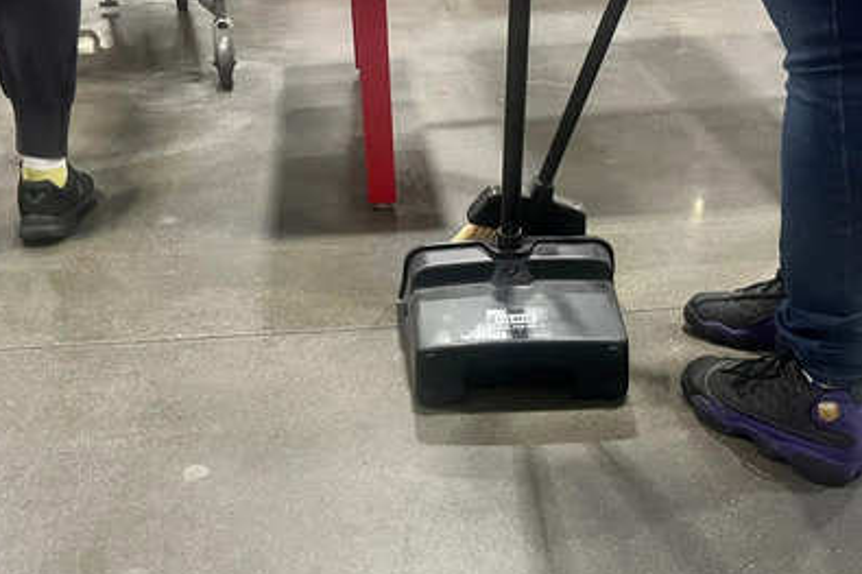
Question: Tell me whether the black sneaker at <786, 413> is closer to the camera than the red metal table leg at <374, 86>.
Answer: Yep

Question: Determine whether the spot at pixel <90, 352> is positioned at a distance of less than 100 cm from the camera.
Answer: Nope

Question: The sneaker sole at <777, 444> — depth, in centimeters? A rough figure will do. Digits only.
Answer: 185

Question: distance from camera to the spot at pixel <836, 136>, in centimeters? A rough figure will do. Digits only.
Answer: 165

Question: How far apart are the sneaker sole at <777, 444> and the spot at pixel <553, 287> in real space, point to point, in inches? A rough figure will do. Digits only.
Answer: 15

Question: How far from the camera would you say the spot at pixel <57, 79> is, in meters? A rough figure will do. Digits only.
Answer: 2.43

